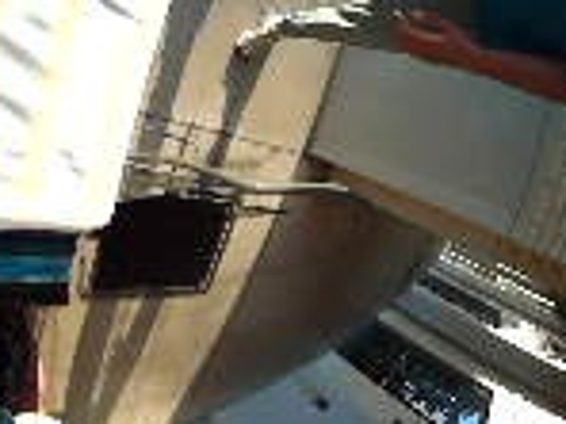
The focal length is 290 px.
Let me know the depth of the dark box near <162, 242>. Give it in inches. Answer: Looks like 28.1 in.
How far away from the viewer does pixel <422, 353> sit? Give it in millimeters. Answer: Somewhere near 5766 mm.
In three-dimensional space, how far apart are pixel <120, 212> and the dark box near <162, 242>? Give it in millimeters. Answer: About 163 mm, straight-line.
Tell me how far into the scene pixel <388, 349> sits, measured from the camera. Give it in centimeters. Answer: Roughly 566.3 cm.
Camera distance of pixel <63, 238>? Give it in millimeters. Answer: About 305 mm from the camera.
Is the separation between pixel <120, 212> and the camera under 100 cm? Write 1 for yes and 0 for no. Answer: 1
